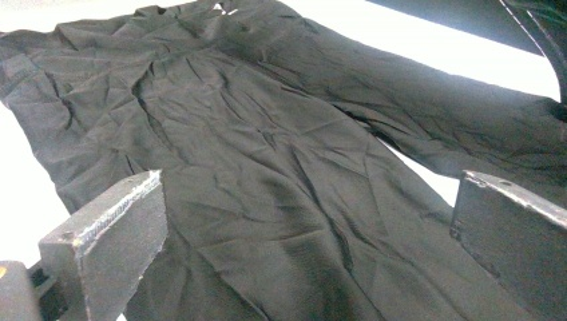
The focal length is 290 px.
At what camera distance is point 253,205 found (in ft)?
0.592

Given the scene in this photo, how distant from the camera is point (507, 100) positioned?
322 millimetres

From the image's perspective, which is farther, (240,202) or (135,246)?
(240,202)

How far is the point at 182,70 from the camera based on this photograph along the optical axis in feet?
0.914

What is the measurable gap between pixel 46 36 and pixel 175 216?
275mm

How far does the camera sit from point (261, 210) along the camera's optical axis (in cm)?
17.9

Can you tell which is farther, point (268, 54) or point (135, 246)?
point (268, 54)

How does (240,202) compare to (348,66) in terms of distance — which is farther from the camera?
(348,66)

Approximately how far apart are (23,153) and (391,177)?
0.249m

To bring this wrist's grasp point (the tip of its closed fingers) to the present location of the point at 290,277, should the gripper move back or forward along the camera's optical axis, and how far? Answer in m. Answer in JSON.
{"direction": "forward", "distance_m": 0.038}

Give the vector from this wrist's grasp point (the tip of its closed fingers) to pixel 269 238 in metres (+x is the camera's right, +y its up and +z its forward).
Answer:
(-0.018, -0.037, 0.052)

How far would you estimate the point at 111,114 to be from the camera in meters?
0.224

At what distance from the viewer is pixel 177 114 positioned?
23.2 centimetres

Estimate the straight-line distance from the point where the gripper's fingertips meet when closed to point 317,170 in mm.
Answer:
96

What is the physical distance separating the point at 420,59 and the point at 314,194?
0.289 meters

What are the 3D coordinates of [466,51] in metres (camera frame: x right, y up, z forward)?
(0.266, 0.160, 0.421)

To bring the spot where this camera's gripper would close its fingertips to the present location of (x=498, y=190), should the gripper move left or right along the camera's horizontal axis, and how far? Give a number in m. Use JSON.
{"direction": "right", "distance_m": 0.042}

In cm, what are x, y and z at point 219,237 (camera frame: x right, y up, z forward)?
(-3.6, -4.3, 16.2)

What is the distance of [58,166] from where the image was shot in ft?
0.598

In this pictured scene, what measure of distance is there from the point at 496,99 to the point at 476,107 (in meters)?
0.039

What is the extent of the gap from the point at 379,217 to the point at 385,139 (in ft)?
0.288

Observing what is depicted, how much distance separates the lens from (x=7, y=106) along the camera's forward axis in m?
0.216

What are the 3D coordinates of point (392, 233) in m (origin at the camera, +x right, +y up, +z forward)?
(0.068, -0.045, 0.180)

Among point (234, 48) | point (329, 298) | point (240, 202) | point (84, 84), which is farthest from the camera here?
point (234, 48)

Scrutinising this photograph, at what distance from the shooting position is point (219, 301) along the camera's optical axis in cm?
13.8

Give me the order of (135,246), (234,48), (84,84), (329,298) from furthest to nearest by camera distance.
(234,48) → (84,84) → (329,298) → (135,246)

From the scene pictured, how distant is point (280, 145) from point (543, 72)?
41.9cm
